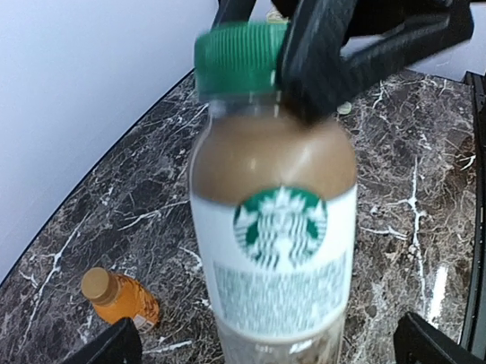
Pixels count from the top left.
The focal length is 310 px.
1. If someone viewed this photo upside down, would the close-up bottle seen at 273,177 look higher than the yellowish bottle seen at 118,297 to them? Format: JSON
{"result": "no"}
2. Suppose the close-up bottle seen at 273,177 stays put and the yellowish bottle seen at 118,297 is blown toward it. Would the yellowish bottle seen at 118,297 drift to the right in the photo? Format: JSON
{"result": "yes"}
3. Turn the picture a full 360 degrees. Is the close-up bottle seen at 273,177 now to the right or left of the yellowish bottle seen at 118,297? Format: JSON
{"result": "right"}
